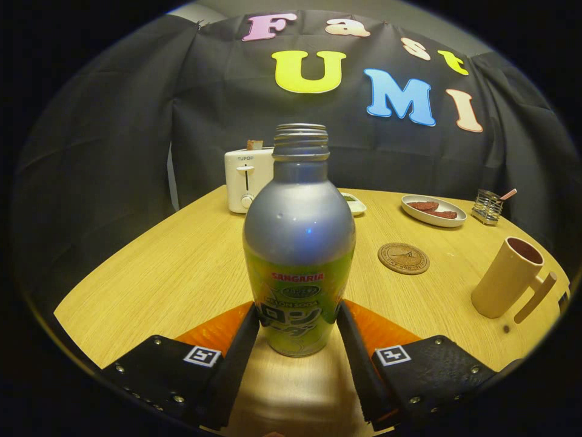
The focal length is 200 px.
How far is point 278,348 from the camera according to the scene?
129 mm

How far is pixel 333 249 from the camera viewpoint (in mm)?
87

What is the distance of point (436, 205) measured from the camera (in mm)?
463

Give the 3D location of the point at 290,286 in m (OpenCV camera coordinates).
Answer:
(-0.001, 0.038, 0.092)

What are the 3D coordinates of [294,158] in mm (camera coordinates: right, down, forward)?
(2, -31, 86)

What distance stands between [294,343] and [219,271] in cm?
16.9

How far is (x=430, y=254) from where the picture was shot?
269 millimetres

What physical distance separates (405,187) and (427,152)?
220 mm

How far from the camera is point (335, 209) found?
0.091 metres

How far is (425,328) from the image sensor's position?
0.454ft

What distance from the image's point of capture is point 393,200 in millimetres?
560

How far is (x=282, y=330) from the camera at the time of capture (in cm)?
11.2

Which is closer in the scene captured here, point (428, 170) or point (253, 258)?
point (253, 258)

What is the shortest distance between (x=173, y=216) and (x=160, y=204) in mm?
342

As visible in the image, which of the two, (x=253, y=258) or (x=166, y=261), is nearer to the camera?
(x=253, y=258)

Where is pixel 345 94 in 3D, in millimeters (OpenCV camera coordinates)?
(208, -573, 630)

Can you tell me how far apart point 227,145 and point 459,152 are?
105.7 cm

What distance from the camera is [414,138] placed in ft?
2.180

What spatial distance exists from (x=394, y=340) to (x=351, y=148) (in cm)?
76.9

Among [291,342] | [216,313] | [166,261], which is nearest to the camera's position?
[291,342]

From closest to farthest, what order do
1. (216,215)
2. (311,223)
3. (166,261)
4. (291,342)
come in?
(311,223) → (291,342) → (166,261) → (216,215)

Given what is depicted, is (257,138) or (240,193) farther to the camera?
(257,138)

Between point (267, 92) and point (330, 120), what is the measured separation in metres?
0.286
